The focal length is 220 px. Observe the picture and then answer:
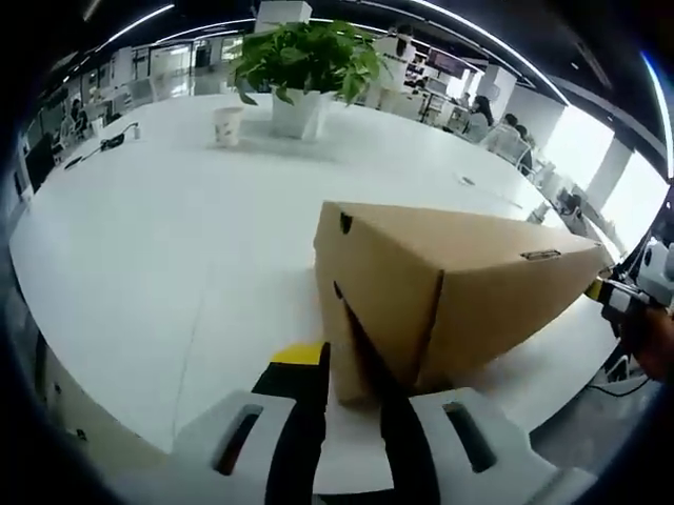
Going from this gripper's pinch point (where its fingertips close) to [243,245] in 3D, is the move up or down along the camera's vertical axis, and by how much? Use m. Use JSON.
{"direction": "up", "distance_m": 0.049}

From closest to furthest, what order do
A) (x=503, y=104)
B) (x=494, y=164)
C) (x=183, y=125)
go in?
(x=183, y=125)
(x=494, y=164)
(x=503, y=104)

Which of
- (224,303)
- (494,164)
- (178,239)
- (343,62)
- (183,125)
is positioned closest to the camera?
(224,303)

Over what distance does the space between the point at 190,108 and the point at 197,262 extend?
845 mm

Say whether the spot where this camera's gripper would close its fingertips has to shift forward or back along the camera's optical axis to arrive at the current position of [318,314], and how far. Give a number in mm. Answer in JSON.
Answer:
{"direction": "forward", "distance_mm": 89}

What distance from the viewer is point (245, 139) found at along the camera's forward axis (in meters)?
0.446

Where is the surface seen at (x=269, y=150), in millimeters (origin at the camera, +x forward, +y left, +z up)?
(421, 163, 197)

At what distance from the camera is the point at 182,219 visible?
0.252 m

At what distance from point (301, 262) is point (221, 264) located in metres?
0.094

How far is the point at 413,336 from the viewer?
0.070 m

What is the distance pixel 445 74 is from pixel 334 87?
330.7 cm

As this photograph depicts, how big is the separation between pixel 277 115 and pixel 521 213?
743mm

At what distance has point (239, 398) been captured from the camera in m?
0.054

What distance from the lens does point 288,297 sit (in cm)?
21.8

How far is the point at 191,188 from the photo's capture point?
0.973ft

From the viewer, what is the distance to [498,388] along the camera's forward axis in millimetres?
179

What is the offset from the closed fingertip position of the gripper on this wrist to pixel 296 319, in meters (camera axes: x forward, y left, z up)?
(0.080, 0.046, -0.022)

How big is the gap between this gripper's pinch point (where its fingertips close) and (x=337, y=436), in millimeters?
111

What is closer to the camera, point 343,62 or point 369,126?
point 343,62

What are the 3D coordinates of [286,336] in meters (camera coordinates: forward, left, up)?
(0.190, 0.055, -0.085)

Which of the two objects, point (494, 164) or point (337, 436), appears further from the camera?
point (494, 164)

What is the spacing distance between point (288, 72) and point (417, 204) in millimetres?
369

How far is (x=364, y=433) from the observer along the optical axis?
0.140m

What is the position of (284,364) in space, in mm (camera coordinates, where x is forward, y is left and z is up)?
(81, 26, -50)

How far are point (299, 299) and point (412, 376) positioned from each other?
165 millimetres

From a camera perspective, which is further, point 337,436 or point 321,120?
point 321,120

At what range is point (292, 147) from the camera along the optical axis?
447mm
